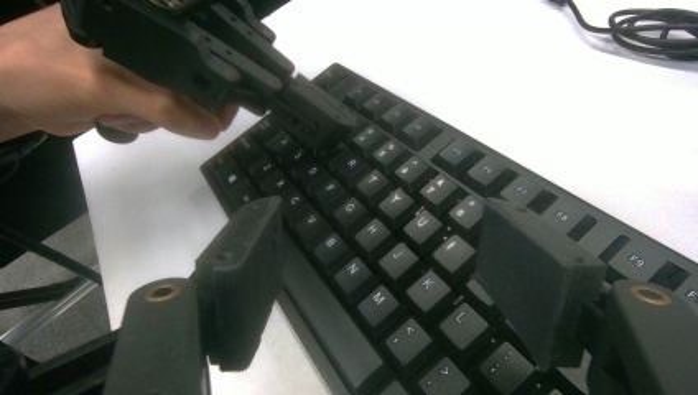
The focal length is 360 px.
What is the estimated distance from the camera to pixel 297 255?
178 millimetres

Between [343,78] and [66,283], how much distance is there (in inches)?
51.39

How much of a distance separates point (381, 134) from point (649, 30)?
0.165 metres

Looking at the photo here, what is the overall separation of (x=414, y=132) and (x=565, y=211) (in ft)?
0.276

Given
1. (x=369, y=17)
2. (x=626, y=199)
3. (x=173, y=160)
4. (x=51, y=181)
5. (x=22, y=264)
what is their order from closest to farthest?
1. (x=626, y=199)
2. (x=173, y=160)
3. (x=369, y=17)
4. (x=51, y=181)
5. (x=22, y=264)

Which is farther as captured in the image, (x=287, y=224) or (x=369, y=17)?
(x=369, y=17)

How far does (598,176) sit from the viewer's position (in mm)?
173

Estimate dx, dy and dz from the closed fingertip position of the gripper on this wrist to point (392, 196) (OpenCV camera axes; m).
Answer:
(0.013, -0.007, 0.064)

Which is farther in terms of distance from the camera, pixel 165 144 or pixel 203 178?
pixel 165 144

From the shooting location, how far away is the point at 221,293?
0.065 metres

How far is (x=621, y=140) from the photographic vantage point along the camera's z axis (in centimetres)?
18.0

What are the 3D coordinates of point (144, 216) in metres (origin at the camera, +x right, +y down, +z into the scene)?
(-0.150, 0.014, 0.262)

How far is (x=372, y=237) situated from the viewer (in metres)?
0.167

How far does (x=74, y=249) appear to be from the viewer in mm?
1283

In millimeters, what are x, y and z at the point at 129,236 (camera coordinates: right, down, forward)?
(-157, 28, 255)

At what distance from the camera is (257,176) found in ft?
0.724

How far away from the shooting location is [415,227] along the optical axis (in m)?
0.162

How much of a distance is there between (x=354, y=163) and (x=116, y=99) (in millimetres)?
122

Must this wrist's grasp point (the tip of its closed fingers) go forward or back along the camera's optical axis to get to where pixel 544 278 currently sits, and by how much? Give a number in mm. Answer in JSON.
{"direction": "back", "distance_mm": 38}

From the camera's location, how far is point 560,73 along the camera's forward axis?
0.220 meters

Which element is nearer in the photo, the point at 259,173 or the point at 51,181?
the point at 259,173

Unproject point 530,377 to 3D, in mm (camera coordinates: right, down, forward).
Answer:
(60, 59, 117)

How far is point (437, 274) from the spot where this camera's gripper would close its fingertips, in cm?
5.6

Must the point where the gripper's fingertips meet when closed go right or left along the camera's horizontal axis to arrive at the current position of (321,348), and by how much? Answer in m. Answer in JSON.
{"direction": "left", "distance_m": 0.020}

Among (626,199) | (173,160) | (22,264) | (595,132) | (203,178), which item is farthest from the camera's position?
(22,264)

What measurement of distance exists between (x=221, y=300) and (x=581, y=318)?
0.070 meters

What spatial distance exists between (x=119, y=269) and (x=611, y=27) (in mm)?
348
